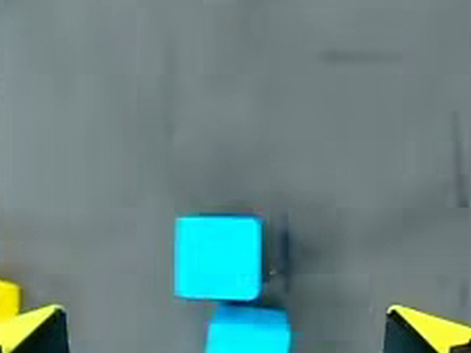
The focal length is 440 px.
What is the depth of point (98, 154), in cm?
19.2
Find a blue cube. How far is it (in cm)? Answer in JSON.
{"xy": [216, 248], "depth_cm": 15.7}
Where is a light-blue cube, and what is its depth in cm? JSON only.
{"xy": [250, 339], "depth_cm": 15.1}
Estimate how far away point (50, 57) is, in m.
0.197
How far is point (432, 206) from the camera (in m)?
0.182
